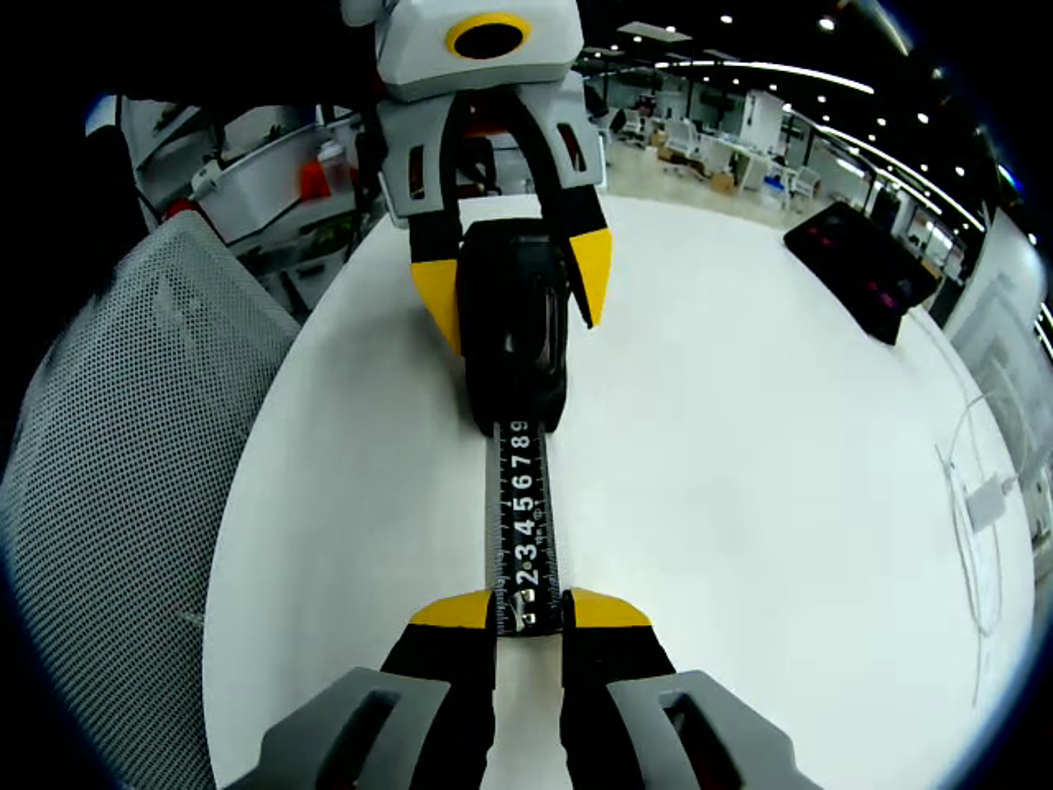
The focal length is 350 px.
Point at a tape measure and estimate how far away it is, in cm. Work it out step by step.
Position in the image: (520, 506)
Endpoints: (492, 531), (551, 526)
Span in the image = √((551 - 492)² + (531 - 526)²) = 59 px
Physical span ≈ 2.3 cm
Depth = focal length · physical span / span in the image = 350 · 2.3 / 59 = 13.6 cm
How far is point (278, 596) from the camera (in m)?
0.12
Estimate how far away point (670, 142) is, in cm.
293.4
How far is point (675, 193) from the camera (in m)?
2.37
